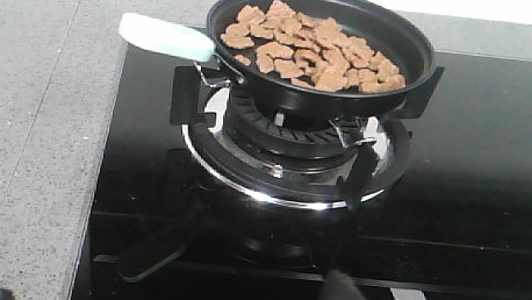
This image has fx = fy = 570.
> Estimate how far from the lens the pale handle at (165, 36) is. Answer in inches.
13.1 inches
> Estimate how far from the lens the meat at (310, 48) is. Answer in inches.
16.9 inches
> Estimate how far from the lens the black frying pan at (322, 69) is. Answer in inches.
16.1 inches
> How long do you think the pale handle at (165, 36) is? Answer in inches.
2.5 inches
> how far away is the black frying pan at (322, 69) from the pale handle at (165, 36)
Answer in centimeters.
13.3 centimeters
